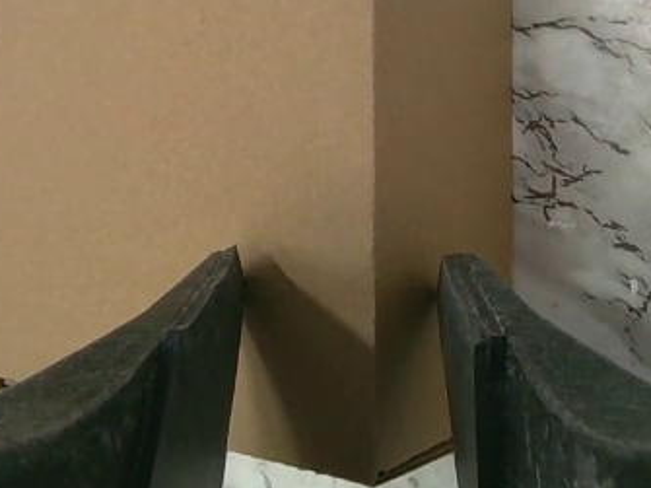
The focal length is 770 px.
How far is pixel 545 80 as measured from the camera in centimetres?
17.7

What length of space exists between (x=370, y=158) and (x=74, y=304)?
0.091 m

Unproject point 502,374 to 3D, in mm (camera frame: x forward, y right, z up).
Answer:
(91, 21, -15)

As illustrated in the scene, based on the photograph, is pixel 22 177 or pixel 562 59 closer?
pixel 562 59

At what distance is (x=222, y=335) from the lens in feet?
0.405

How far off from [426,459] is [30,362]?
10.6 cm

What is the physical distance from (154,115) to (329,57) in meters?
0.049

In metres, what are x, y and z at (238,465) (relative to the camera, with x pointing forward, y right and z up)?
(0.245, -0.027, -0.068)

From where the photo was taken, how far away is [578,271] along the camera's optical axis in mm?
174

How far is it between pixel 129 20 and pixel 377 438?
0.107 m

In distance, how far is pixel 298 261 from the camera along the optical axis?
14.4cm

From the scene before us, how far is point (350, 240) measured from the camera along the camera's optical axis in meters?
0.137

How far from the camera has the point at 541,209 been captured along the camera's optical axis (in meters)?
0.179

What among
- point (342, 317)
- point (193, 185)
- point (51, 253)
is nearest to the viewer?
point (342, 317)

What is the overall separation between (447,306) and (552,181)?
0.059 meters

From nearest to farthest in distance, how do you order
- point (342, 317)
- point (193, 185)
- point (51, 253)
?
point (342, 317), point (193, 185), point (51, 253)

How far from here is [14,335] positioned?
204mm

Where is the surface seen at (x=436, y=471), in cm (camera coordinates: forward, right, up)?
(20.1, 2.9, -5.8)

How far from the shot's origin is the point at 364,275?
0.445 feet

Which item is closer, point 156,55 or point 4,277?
point 156,55

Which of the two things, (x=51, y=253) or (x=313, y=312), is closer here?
(x=313, y=312)

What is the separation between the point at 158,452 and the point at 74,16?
0.434ft

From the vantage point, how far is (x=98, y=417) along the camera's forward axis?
3.04 inches
